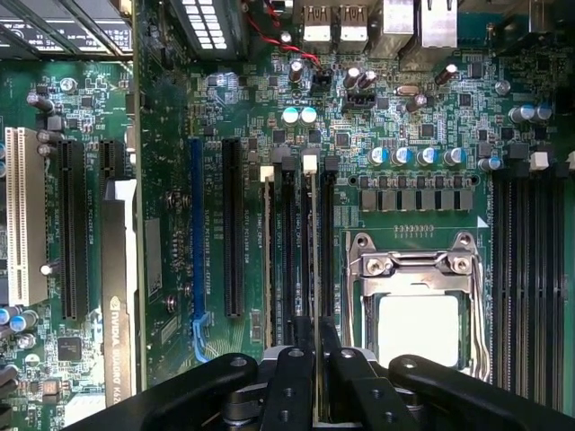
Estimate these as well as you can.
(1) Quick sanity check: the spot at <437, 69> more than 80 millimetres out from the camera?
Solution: yes
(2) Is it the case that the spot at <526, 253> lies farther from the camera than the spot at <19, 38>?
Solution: yes
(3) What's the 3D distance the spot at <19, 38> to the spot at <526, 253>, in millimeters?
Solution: 275 millimetres
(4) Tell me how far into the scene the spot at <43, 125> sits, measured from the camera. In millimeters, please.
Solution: 179 millimetres
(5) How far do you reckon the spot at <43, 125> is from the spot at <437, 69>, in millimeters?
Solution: 208 millimetres
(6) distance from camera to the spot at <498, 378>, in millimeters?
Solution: 190 millimetres
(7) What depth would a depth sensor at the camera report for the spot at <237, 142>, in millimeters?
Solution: 179 millimetres
